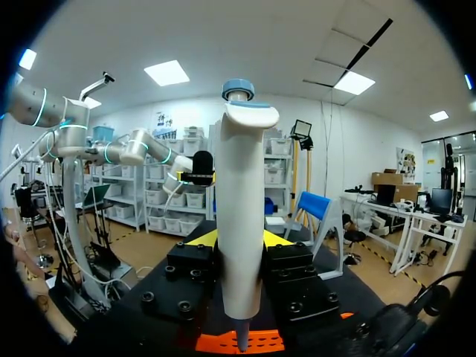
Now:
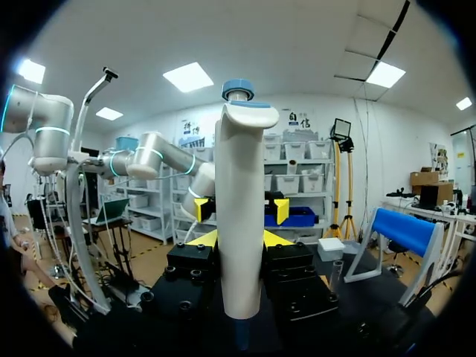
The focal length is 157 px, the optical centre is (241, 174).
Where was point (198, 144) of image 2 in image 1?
[170, 136]
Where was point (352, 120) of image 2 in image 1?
[315, 122]
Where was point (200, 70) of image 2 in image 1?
[178, 67]
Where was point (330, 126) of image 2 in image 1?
[292, 125]
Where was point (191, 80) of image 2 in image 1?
[169, 75]
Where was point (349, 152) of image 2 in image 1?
[308, 150]
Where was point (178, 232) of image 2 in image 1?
[150, 219]
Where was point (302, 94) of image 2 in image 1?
[271, 94]
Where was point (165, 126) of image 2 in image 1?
[140, 118]
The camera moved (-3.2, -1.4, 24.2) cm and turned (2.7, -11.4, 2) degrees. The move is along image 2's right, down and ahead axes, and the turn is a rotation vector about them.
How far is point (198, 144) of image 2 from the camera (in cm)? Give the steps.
Match in image 1: (170, 136)
Lens distortion: too large to triangulate
Depth by eye: about 280.4 cm
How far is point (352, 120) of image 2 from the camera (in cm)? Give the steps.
Match in image 1: (315, 122)
Lens distortion: too large to triangulate
Depth by eye: about 213.7 cm
